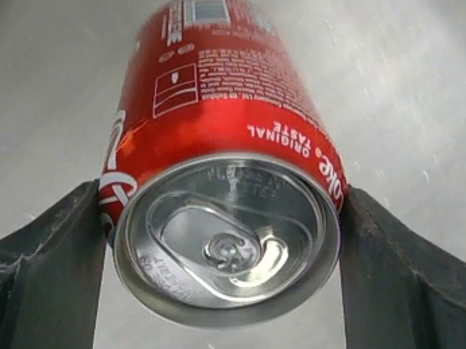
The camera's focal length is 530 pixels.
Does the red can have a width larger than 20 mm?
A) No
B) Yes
B
